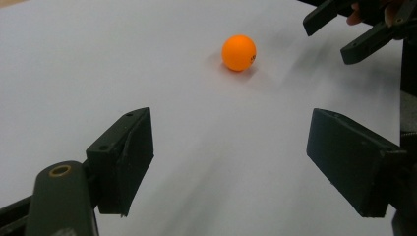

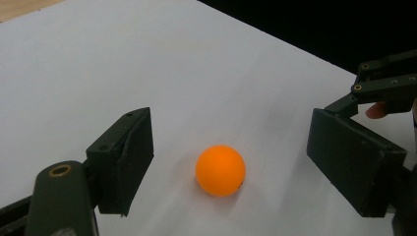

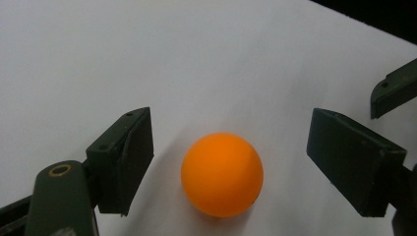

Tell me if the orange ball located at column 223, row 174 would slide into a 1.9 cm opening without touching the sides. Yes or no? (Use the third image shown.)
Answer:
no
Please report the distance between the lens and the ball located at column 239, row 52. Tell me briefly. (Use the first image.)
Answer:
Somewhere near 23.4 cm.
